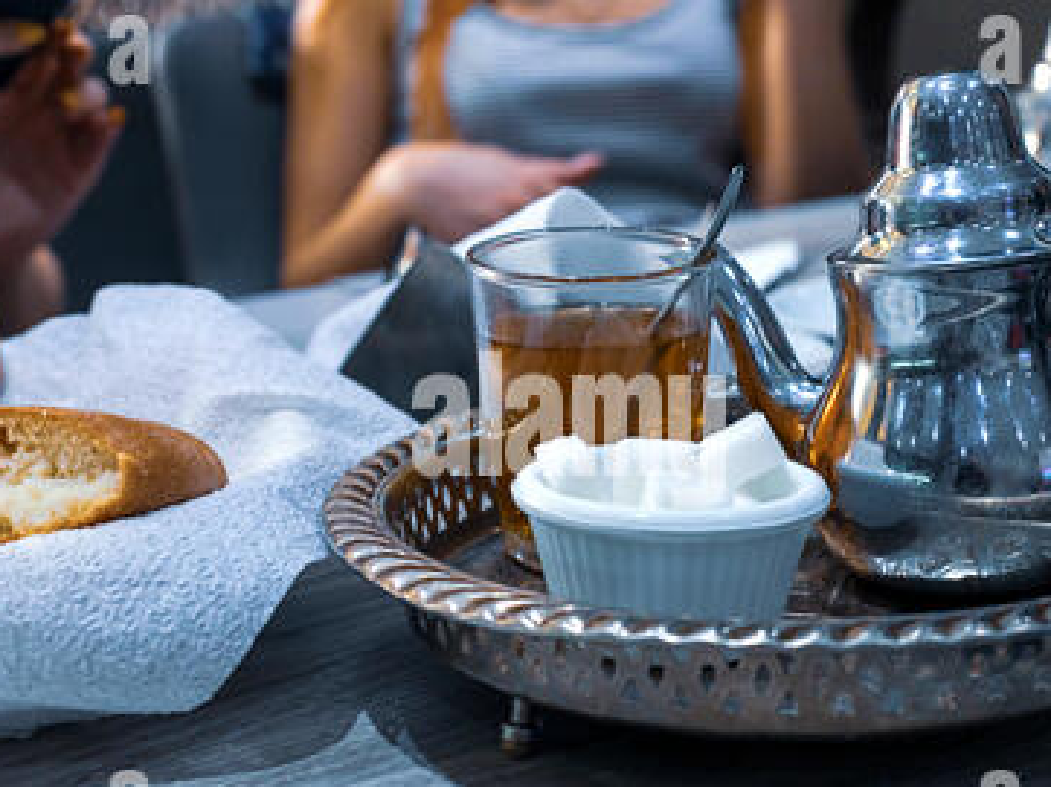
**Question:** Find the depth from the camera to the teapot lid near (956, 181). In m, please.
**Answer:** ~0.638 m

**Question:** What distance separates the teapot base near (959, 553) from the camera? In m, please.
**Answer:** ~0.632 m

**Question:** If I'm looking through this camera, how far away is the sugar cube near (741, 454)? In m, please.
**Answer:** ~0.607 m

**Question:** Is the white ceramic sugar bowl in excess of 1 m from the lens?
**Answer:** nope

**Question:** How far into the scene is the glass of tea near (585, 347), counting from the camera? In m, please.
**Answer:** ~0.686 m

